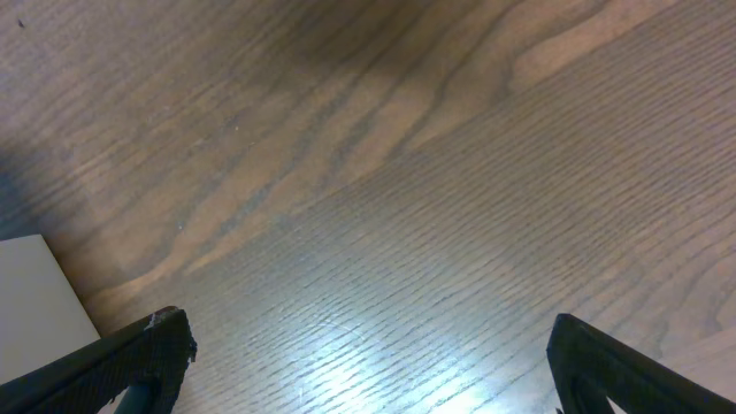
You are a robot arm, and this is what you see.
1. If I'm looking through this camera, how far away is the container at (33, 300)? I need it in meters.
0.21
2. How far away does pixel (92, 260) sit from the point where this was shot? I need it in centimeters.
23
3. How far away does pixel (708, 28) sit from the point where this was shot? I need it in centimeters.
20
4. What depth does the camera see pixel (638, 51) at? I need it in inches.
8
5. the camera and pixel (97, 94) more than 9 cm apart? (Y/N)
Y.
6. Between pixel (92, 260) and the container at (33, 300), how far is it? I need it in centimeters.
3
